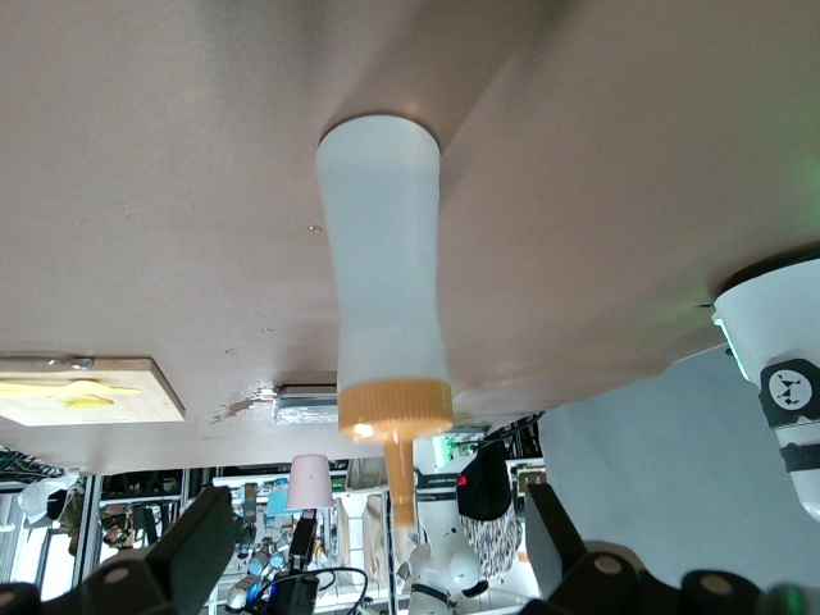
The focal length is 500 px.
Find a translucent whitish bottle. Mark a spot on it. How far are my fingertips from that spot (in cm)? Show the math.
Where the fingertips would meet: pixel (380, 490), depth ~ 16.4 cm
Translucent whitish bottle: pixel (377, 160), depth ~ 25.1 cm
Ahead = object depth - fingertip depth = 25.1 - 16.4 = 8.7 cm
Right of the fingertips ~ -0.7 cm
Down from the fingertips ~ -13.5 cm
Total distance = sqrt(ahead**2 + right**2 + down**2) = sqrt(8.7**2 + (-0.7)**2 + (-13.5)**2) = 16.1 cm
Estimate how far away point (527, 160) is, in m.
0.302
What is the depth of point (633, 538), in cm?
171.8
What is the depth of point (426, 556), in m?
1.293
